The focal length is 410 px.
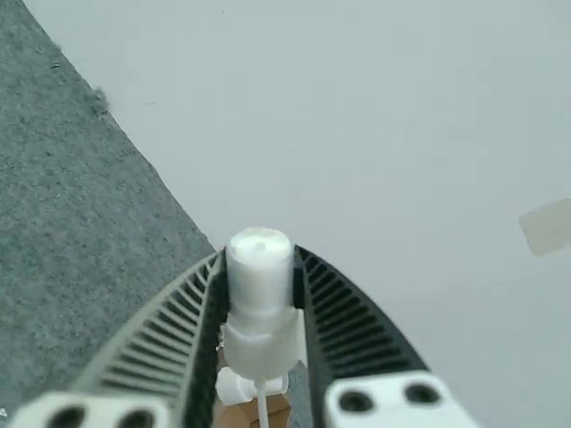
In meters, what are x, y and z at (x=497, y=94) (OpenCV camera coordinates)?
(0.214, -0.121, 0.418)

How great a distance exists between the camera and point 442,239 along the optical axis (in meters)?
0.48

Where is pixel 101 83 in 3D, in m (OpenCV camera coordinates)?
(-0.217, -0.154, 0.488)

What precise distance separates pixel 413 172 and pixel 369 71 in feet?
0.40

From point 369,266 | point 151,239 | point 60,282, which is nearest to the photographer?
point 60,282

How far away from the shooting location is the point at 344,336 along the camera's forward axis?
3.62 inches

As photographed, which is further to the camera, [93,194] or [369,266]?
[369,266]

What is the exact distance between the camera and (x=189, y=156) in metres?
0.51

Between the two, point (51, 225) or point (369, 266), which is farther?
point (369, 266)

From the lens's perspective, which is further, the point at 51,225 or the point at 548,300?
the point at 548,300

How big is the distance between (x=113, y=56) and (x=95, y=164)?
0.17m

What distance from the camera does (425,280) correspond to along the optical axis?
506mm

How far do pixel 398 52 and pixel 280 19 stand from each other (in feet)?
0.41

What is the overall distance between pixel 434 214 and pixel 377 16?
0.726ft

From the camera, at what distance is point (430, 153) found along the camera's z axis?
0.45m

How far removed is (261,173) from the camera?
1.633 feet

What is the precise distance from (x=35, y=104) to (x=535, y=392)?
2.166ft

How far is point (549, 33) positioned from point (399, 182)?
0.20m

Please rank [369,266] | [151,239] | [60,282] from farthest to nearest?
[369,266], [151,239], [60,282]

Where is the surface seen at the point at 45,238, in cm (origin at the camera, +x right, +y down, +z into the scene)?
(-17.9, 1.8, 30.7)

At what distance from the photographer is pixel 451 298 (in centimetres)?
50.8

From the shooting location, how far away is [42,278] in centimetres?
29.0

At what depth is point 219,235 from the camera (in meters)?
0.54
